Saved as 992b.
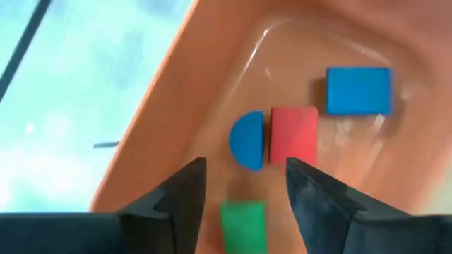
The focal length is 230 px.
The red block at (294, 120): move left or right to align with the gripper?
left
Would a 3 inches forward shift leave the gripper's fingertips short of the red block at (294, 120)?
no
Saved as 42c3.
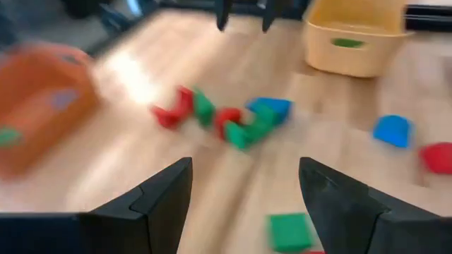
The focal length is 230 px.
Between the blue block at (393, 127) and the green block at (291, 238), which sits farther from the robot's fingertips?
the blue block
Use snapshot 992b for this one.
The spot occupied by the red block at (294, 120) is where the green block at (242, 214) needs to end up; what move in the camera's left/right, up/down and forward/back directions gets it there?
right by 1.2 inches, up by 2.2 inches, back by 0.1 inches
